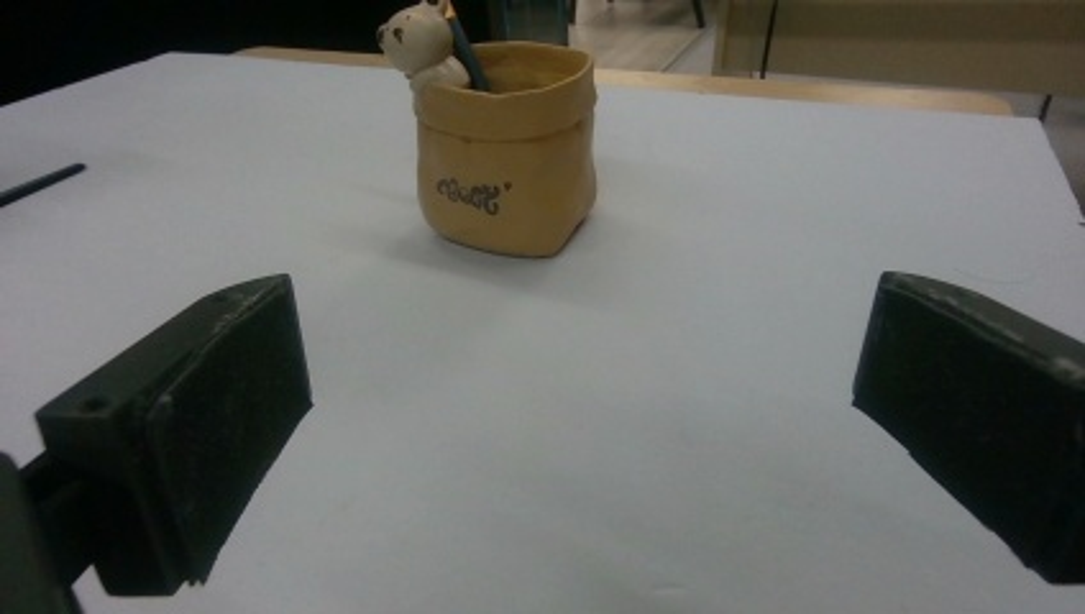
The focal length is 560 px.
[request] Which is nearer to the camera, would you say: the tan pouch-shaped cup or the dark pencil at (x=57, y=175)?
[reply] the tan pouch-shaped cup
[request] In the real world, how wide is the tan pouch-shaped cup? A rough figure will do.
[reply] 7 cm
[request] I'd like to know the distance between the dark pencil at (x=57, y=175) and the tan pouch-shaped cup at (x=507, y=167). A rough figure will do.
[reply] 36 cm
